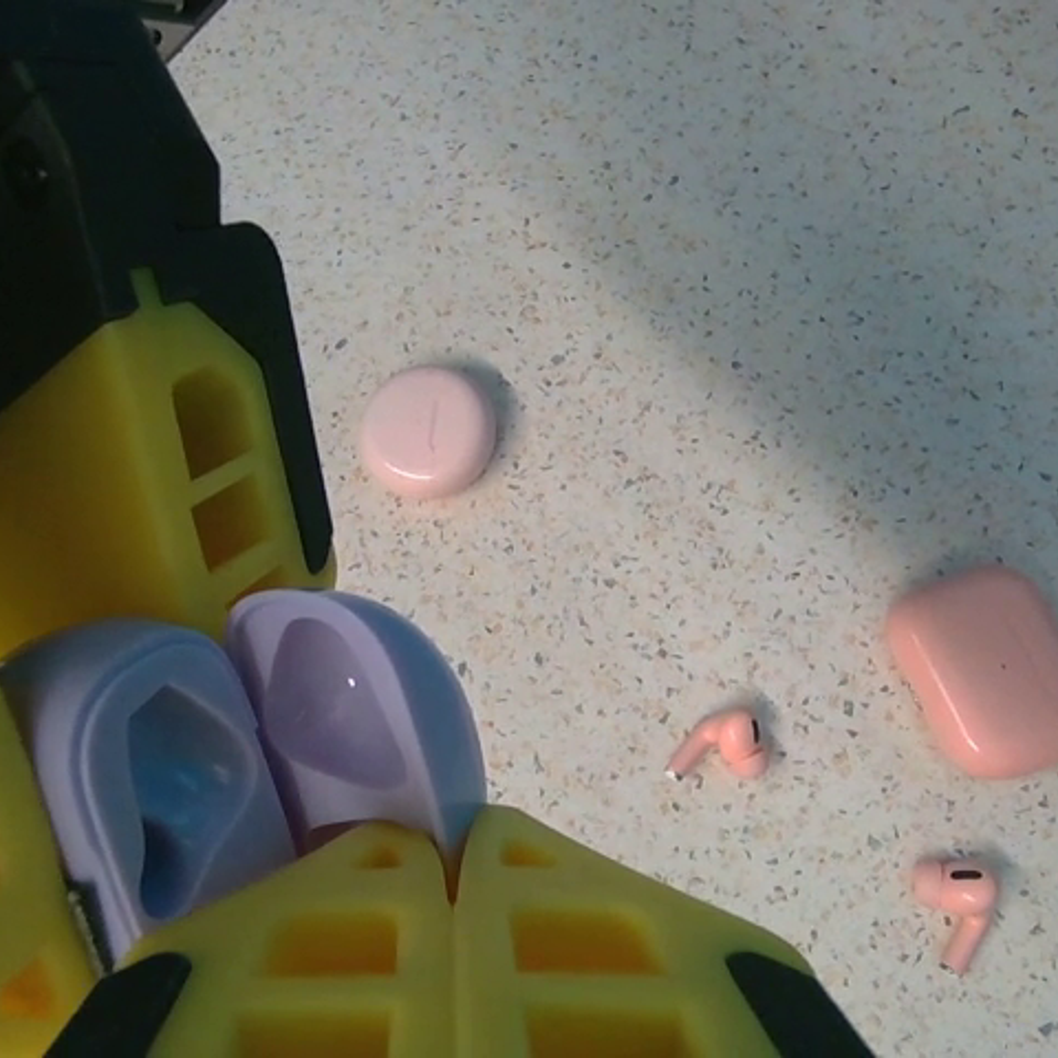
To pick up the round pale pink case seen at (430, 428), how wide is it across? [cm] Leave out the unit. 4.9
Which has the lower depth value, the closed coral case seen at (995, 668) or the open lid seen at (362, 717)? open lid
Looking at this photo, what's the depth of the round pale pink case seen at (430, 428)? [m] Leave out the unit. 0.301
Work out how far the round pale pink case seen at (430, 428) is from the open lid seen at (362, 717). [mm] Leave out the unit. 225
